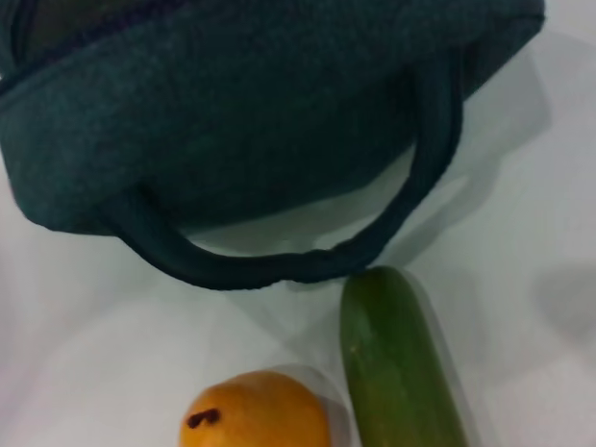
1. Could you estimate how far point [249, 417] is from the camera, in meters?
I'd say 0.237 m.
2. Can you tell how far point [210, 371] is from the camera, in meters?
Somewhere near 0.330 m.
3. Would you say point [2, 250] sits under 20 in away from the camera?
yes
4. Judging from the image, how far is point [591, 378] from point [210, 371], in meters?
They're about 0.197 m apart.
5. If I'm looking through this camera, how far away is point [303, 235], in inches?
Depth: 13.6 in.
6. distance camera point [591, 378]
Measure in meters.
0.277 m or so.
